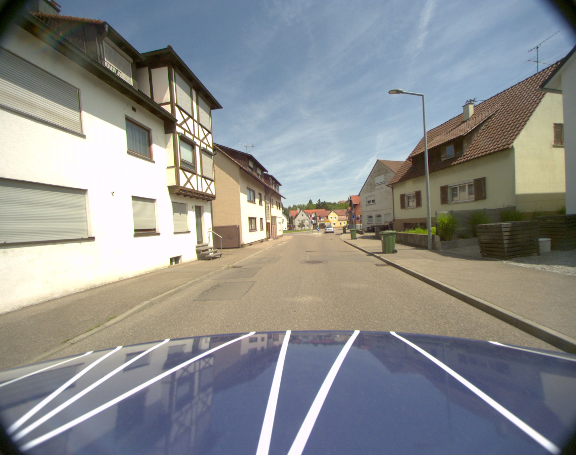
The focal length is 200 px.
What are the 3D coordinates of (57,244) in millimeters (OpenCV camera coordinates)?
(-5884, 385, 5131)

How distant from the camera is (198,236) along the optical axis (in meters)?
11.3

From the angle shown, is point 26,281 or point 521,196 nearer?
point 26,281

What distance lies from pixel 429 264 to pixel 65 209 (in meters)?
11.3

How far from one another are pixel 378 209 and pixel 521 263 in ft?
83.8

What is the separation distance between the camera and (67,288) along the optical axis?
5202 mm

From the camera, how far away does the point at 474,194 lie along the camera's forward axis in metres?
13.1

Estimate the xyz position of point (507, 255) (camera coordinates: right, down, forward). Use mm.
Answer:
(6935, 809, 6420)

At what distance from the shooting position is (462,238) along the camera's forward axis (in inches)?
390

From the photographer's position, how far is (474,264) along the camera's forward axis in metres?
6.81

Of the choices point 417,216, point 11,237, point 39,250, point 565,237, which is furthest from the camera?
point 417,216

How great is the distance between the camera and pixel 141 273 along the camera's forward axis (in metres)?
7.35

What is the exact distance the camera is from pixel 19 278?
4399 millimetres

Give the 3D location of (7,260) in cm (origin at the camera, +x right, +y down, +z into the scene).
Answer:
(-591, 64, 424)

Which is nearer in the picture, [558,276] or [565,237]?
[558,276]

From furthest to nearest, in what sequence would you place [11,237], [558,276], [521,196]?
[521,196] > [558,276] > [11,237]

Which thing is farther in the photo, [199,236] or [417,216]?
[417,216]

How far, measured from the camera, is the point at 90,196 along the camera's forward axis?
5.85m

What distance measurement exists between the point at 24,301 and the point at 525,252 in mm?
13634

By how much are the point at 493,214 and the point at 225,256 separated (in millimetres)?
14884

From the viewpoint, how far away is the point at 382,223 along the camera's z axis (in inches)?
1193

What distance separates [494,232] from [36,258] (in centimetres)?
1279

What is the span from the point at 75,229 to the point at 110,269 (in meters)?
1.50
